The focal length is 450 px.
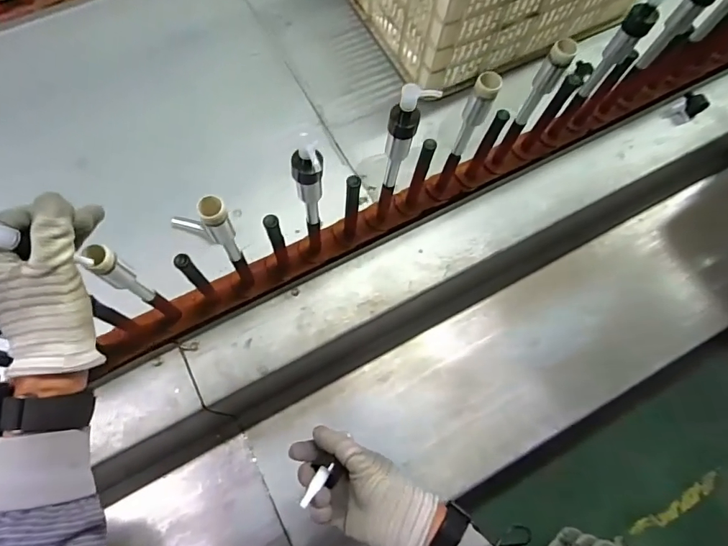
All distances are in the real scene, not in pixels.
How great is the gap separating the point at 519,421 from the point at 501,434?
1.54 inches

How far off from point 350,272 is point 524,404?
39.4cm

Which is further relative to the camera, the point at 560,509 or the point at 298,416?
the point at 560,509

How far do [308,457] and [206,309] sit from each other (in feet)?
0.780

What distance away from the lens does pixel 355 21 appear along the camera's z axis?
786 millimetres

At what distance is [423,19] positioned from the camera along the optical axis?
0.637m

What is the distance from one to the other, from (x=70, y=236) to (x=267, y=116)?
441 mm

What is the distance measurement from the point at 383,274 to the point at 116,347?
36.2cm

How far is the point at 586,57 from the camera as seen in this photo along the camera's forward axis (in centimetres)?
76.4

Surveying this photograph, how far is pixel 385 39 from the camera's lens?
0.758 meters

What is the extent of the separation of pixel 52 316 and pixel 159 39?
0.549 m

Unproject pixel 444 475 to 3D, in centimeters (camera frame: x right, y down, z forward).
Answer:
(12.6, 32.2, 72.7)

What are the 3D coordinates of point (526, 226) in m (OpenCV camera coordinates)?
(0.241, -0.071, 0.680)

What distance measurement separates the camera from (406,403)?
75.6 cm

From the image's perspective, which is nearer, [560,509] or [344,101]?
[344,101]

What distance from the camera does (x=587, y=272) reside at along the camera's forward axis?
2.699ft

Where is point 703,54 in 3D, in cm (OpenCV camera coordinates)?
(54.3, -35.3, 74.4)

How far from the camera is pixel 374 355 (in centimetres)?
75.7

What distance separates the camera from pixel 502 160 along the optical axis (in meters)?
0.675

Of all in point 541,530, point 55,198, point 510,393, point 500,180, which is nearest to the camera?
point 55,198

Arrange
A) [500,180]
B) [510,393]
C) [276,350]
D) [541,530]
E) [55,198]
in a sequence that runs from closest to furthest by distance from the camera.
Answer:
[55,198], [276,350], [500,180], [510,393], [541,530]

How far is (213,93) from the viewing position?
69.3 centimetres

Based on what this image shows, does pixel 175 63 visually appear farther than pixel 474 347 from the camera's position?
No
